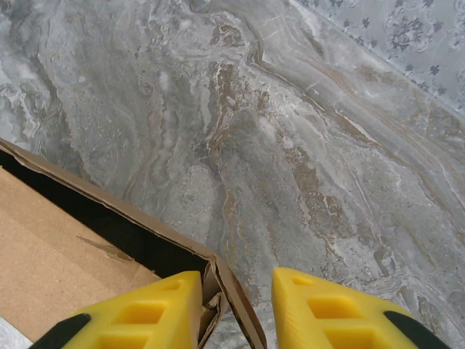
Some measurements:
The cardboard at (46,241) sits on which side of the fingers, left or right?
left

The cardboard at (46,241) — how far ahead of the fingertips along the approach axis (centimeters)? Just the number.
3

